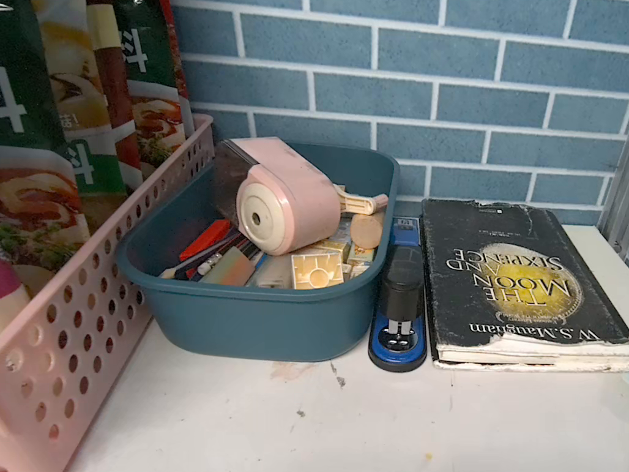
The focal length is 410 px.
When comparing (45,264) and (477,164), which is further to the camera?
(477,164)

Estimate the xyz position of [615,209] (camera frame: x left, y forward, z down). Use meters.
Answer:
(-0.366, 0.436, -0.034)

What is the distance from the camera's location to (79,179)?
12.81 inches

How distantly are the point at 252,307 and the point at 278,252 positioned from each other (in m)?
0.07

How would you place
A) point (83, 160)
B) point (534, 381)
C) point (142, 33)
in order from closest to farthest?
point (534, 381) → point (83, 160) → point (142, 33)

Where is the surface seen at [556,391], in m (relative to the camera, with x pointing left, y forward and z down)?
(-0.165, 0.246, 0.100)

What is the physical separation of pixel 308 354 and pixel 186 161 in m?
0.20

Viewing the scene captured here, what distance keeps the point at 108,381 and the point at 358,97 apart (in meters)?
0.32

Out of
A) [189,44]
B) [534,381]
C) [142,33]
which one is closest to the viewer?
[534,381]

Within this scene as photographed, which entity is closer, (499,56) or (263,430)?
(263,430)

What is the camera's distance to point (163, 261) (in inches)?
13.17

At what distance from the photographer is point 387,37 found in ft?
1.37

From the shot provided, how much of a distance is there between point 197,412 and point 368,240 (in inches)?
7.01

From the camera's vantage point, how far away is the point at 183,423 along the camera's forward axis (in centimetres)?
25.9

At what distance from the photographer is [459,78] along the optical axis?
1.381 ft

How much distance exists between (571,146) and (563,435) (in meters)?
0.34

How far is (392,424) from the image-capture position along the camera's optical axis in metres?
0.24

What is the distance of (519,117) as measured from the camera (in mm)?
428

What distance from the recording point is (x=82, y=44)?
0.31m

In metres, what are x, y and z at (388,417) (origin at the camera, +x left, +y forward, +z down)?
(-0.046, 0.246, 0.106)

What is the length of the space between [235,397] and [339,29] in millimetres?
325

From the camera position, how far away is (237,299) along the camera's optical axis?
10.51 inches

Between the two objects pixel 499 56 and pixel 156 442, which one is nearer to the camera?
pixel 156 442
